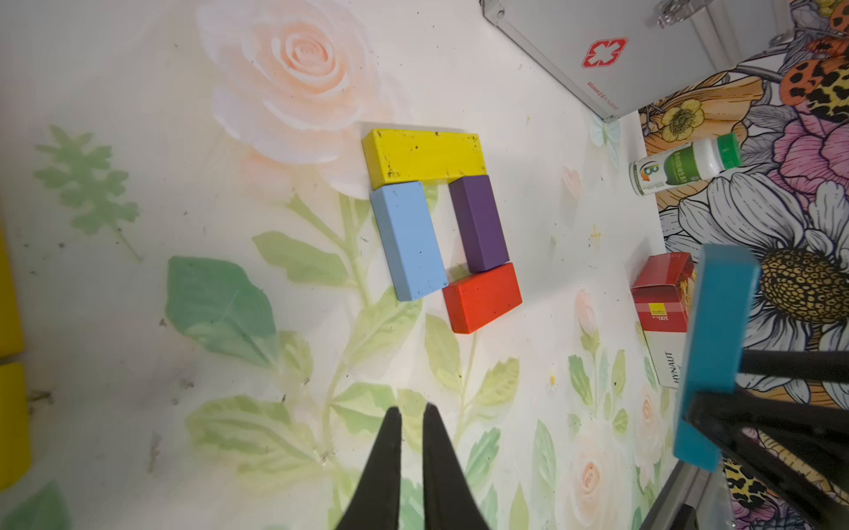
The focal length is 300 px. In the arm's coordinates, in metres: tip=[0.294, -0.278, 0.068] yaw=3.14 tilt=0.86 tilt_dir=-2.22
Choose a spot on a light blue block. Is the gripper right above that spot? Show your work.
Light blue block: pixel (399, 203)
Going straight down, the gripper lands at: (341, 387)
Error right in the image ≈ 0.025 m
Error up in the image ≈ 0.090 m
Image right, in the arm's axes = (cos(yaw), sin(yaw)) = (cos(3.14), sin(3.14)) = (-1.000, 0.002)
Image up, in the arm's axes = (-sin(yaw), cos(yaw)) = (-0.002, -1.000)
Move = error right * image right + error up * image up = 0.025 * (-1.000, 0.002) + 0.090 * (-0.002, -1.000) = (-0.025, -0.090) m
Target = tip + move = (0.294, -0.278) + (-0.025, -0.090) = (0.269, -0.368) m
Distance to move = sqrt((-0.025)^2 + (-0.090)^2) = 0.093 m
Lined up (within 0.02 m)? 0.093 >= 0.02, so no
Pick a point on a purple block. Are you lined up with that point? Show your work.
Purple block: pixel (473, 197)
Going straight down, the gripper lands at: (341, 387)
Error right in the image ≈ 0.085 m
Error up in the image ≈ 0.106 m
Image right, in the arm's axes = (cos(yaw), sin(yaw)) = (cos(3.14), sin(3.14)) = (-1.000, 0.002)
Image up, in the arm's axes = (-sin(yaw), cos(yaw)) = (-0.002, -1.000)
Move = error right * image right + error up * image up = 0.085 * (-1.000, 0.002) + 0.106 * (-0.002, -1.000) = (-0.085, -0.106) m
Target = tip + move = (0.294, -0.278) + (-0.085, -0.106) = (0.209, -0.384) m
Distance to move = sqrt((-0.085)^2 + (-0.106)^2) = 0.136 m
Lined up (within 0.02 m)? 0.136 >= 0.02, so no
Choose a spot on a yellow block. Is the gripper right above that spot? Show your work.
Yellow block: pixel (431, 157)
Going straight down, the gripper lands at: (341, 387)
Error right in the image ≈ 0.049 m
Error up in the image ≈ 0.123 m
Image right, in the arm's axes = (cos(yaw), sin(yaw)) = (cos(3.14), sin(3.14)) = (-1.000, 0.002)
Image up, in the arm's axes = (-sin(yaw), cos(yaw)) = (-0.002, -1.000)
Move = error right * image right + error up * image up = 0.049 * (-1.000, 0.002) + 0.123 * (-0.002, -1.000) = (-0.049, -0.123) m
Target = tip + move = (0.294, -0.278) + (-0.049, -0.123) = (0.245, -0.401) m
Distance to move = sqrt((-0.049)^2 + (-0.123)^2) = 0.132 m
Lined up (within 0.02 m)? 0.132 >= 0.02, so no
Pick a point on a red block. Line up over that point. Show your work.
Red block: pixel (484, 295)
Going straight down, the gripper lands at: (341, 387)
Error right in the image ≈ 0.091 m
Error up in the image ≈ 0.044 m
Image right, in the arm's axes = (cos(yaw), sin(yaw)) = (cos(3.14), sin(3.14)) = (-1.000, 0.002)
Image up, in the arm's axes = (-sin(yaw), cos(yaw)) = (-0.002, -1.000)
Move = error right * image right + error up * image up = 0.091 * (-1.000, 0.002) + 0.044 * (-0.002, -1.000) = (-0.091, -0.044) m
Target = tip + move = (0.294, -0.278) + (-0.091, -0.044) = (0.203, -0.322) m
Distance to move = sqrt((-0.091)^2 + (-0.044)^2) = 0.101 m
Lined up to begin with (within 0.02 m)? 0.101 >= 0.02, so no
